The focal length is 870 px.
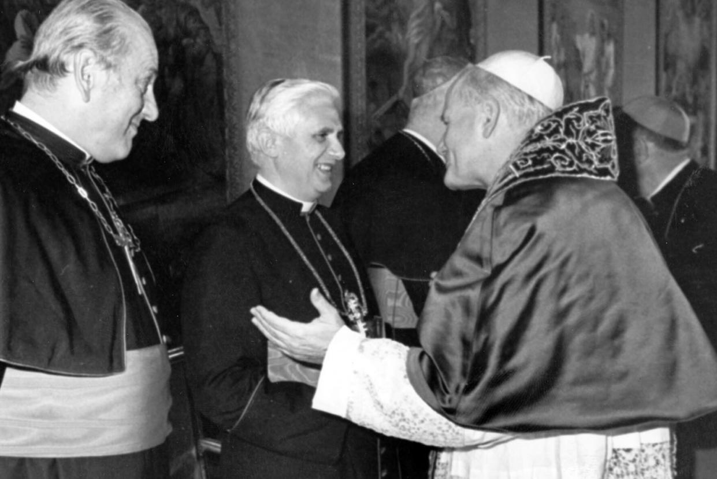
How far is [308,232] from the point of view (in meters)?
2.92

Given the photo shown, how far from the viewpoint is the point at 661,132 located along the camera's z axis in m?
6.02

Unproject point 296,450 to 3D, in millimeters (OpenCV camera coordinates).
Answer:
(-183, 619, 2559)

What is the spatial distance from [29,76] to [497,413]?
141 centimetres

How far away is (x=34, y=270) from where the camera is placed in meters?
1.97

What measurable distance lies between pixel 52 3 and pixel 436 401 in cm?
157

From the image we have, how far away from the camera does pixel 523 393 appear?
2164 millimetres

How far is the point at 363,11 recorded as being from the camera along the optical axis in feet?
15.8

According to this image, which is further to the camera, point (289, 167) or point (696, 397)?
point (289, 167)

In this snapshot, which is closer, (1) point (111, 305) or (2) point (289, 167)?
(1) point (111, 305)

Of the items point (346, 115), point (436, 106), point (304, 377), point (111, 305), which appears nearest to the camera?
point (111, 305)

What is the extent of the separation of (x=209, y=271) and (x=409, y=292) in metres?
1.43

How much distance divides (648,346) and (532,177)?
527 millimetres

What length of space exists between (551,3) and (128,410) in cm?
584

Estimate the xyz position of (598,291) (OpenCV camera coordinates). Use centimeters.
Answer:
(61, 13, 220)

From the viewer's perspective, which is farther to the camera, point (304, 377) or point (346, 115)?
point (346, 115)

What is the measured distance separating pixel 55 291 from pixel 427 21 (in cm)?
398

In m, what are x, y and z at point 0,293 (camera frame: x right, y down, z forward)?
(-0.78, 0.12, 1.91)

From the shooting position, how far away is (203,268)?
257 centimetres

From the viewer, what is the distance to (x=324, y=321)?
2.40 meters

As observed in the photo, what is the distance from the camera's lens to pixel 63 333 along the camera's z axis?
2004 mm

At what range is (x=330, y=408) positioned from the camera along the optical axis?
89.0 inches

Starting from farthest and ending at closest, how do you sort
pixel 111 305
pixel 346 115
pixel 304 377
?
pixel 346 115 > pixel 304 377 > pixel 111 305
